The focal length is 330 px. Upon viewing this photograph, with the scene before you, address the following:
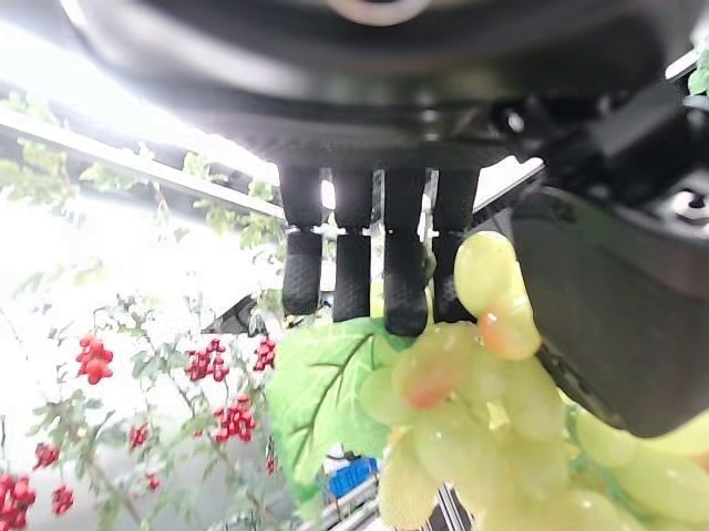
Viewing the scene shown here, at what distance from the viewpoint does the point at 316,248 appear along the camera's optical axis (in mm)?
137

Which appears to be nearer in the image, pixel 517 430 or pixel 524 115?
pixel 524 115

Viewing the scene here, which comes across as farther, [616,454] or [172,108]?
[616,454]

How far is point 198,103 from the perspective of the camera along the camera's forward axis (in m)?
0.06

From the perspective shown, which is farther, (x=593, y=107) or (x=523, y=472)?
(x=523, y=472)

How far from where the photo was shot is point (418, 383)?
95mm

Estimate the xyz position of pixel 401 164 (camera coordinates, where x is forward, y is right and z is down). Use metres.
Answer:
(0.079, 0.008, -0.027)

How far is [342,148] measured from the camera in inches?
2.69

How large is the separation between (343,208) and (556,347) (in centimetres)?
8.9

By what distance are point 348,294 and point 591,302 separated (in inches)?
3.50

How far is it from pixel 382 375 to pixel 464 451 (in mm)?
31

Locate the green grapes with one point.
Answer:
[476,388]

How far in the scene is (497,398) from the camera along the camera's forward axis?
3.47 inches

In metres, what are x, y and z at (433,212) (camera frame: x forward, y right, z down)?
(0.128, 0.025, -0.025)

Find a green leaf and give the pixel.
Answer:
(326,393)

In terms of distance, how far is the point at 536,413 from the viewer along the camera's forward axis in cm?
8.3

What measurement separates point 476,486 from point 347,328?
0.06 metres

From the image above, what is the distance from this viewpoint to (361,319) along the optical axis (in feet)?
0.39

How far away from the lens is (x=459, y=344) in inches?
3.78
